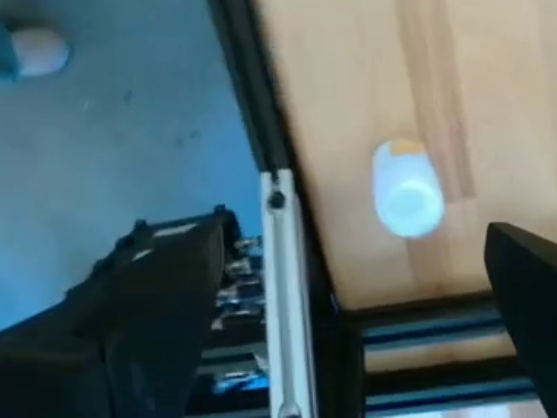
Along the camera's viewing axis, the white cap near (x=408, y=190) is 22.2 centimeters out.
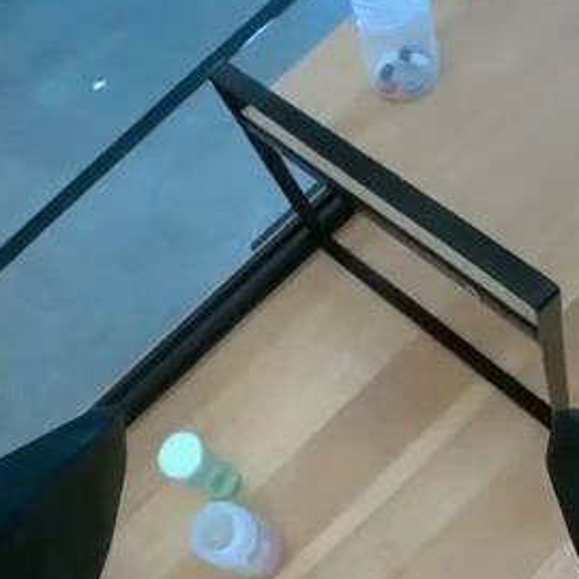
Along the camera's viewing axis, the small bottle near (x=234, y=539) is 35.3 centimeters out.
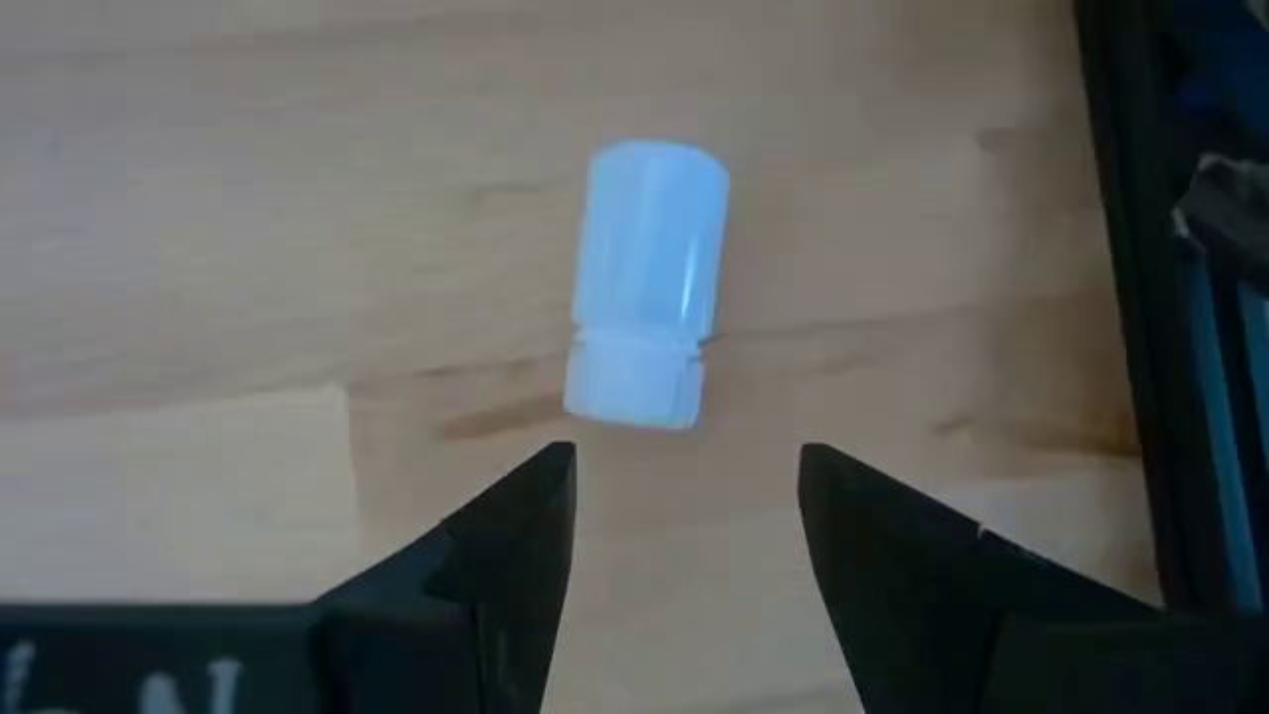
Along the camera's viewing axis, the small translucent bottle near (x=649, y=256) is 14.6 centimeters out.
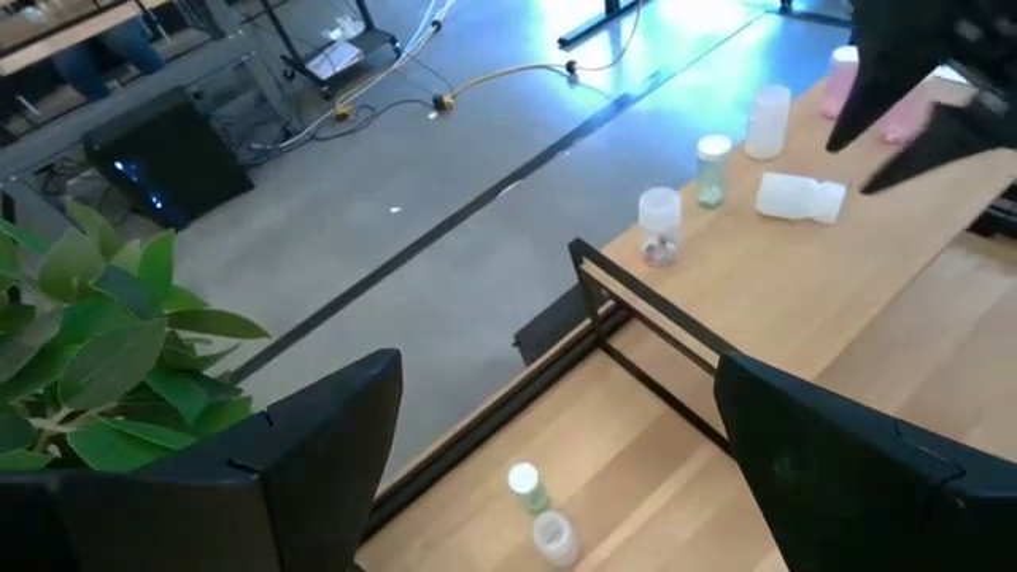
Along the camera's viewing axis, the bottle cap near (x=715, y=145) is 42.2 centimeters out.
